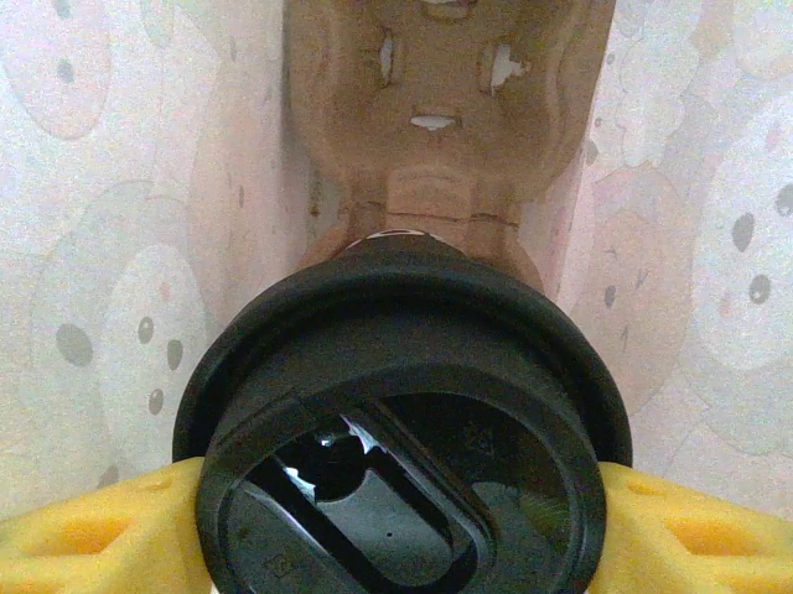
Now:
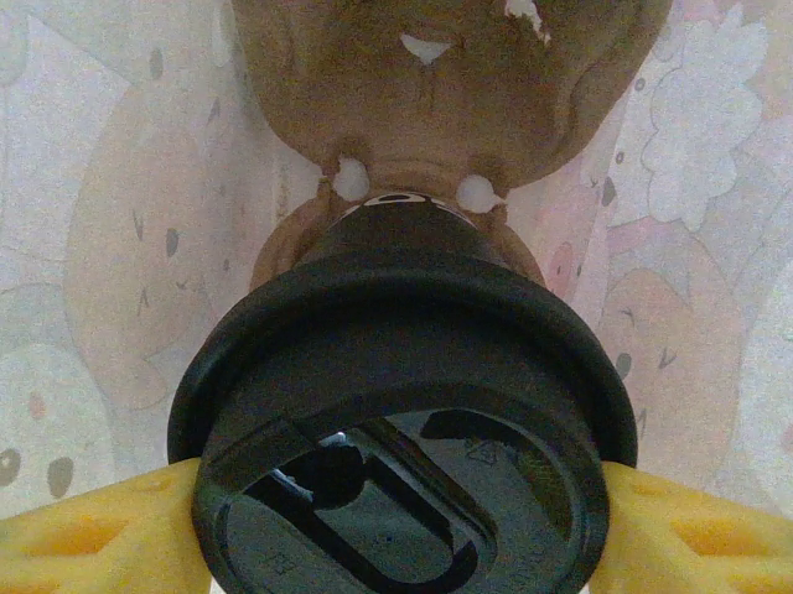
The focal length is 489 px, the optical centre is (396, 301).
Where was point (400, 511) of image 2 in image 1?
moved
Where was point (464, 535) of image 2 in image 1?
moved
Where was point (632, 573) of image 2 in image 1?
on the gripper
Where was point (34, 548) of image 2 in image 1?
on the gripper
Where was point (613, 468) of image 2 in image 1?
on the gripper
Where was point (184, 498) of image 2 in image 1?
on the gripper
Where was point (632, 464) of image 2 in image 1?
on the gripper
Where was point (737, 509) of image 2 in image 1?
on the gripper
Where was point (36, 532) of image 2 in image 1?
on the gripper
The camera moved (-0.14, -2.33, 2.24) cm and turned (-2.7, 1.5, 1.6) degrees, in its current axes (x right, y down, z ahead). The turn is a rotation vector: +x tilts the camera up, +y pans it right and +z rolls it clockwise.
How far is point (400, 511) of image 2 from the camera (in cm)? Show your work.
Match in image 1: it moved, so can't triangulate
Depth ≈ 7.5 cm
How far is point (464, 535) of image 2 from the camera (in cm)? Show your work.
Match in image 1: it moved, so can't triangulate
Depth ≈ 7.7 cm
